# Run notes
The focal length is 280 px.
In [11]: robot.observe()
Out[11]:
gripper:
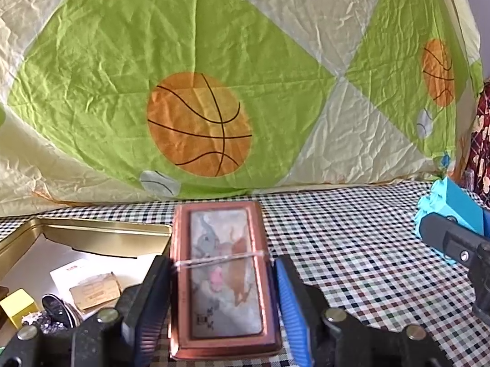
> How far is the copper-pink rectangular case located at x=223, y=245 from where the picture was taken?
4.7 inches
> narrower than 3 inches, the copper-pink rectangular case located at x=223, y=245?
Yep
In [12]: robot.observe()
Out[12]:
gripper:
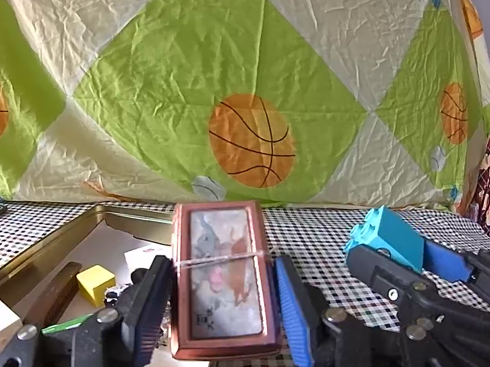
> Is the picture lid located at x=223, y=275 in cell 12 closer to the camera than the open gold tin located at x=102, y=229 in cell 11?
Yep
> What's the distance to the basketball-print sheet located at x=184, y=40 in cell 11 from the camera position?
13.7 inches
